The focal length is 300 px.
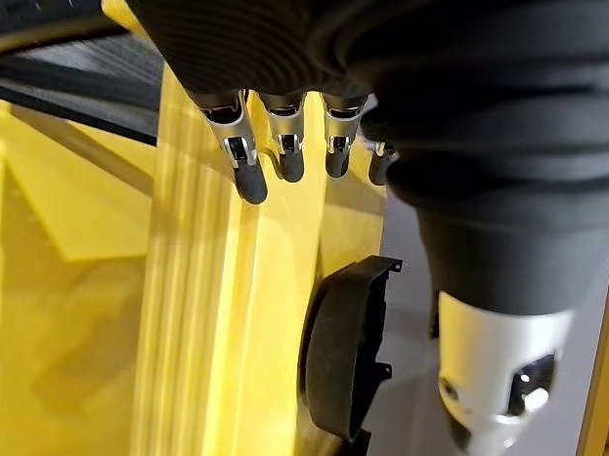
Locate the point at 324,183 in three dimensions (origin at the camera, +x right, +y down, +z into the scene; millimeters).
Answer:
(16, -36, 251)

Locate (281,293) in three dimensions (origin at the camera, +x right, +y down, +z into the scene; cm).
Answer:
(-1.5, 4.1, 18.7)

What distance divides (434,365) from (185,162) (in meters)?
0.75

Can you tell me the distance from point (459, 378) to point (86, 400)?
20.03 inches

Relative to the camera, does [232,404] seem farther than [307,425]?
No

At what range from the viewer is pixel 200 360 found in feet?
0.44

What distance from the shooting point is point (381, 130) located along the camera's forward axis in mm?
62

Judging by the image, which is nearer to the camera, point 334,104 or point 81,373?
point 334,104

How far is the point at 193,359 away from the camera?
0.14 metres

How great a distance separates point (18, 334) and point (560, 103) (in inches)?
18.13

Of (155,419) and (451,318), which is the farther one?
(155,419)

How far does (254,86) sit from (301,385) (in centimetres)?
22.1

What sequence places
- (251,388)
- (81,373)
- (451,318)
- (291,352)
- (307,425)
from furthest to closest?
(81,373) > (307,425) > (291,352) > (251,388) > (451,318)

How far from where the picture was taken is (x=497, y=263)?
0.05 metres

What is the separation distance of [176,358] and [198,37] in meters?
0.13

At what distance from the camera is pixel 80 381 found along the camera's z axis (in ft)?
1.28

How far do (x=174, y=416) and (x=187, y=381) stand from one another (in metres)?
0.02

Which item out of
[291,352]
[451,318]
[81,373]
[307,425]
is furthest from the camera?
[81,373]

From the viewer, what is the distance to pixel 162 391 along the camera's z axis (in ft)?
0.46

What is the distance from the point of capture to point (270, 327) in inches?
6.78

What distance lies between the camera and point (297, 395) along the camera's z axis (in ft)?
0.75

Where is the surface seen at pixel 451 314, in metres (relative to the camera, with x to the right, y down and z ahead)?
(0.031, 0.019, 0.064)

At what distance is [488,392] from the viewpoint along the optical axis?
0.06m
